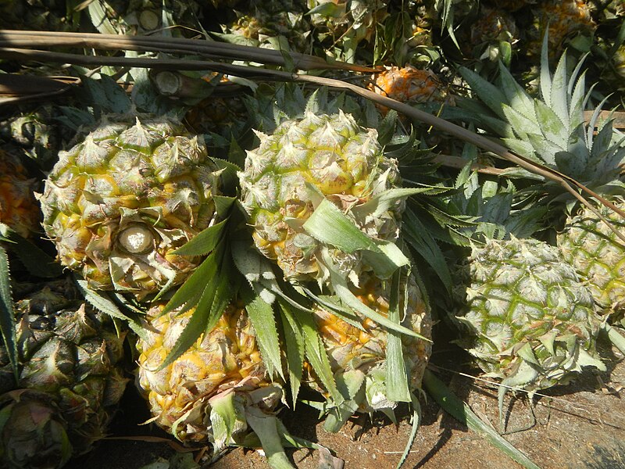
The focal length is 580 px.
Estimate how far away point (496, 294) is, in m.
0.512
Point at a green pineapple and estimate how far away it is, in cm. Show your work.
Position in the image: (130, 203)
Edges: (85, 278), (180, 125)
Span in the image = sqrt((180 - 85)**2 + (278 - 125)**2) = 180 px
Physical span ~ 12.3 cm
Depth = focal length * physical span / span in the image = 580 * 12.3 / 180 = 39.6 cm
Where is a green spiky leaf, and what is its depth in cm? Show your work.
Position in the image: (395, 349)
Edges: (395, 273), (397, 401)
Span in the image = sqrt((397 - 395)**2 + (401 - 273)**2) = 128 px
Physical span ~ 9.1 cm
Depth = focal length * physical span / span in the image = 580 * 9.1 / 128 = 41.2 cm
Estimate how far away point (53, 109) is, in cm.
50.5
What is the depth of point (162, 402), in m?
0.423
